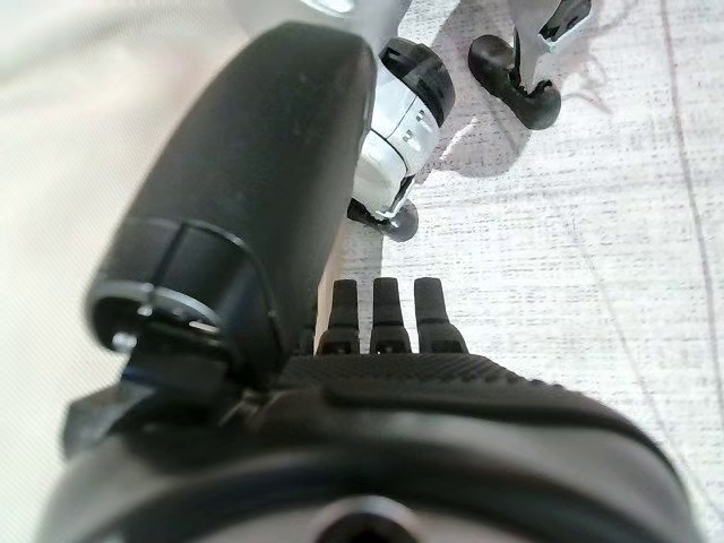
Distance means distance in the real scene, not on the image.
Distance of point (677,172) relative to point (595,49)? 25.2 cm.
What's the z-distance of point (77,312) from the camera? 28.8 cm.
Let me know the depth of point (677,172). 53.6 cm.
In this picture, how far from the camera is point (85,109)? 30.2 cm.
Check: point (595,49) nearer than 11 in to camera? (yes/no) No.
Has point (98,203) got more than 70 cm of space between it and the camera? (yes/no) No.
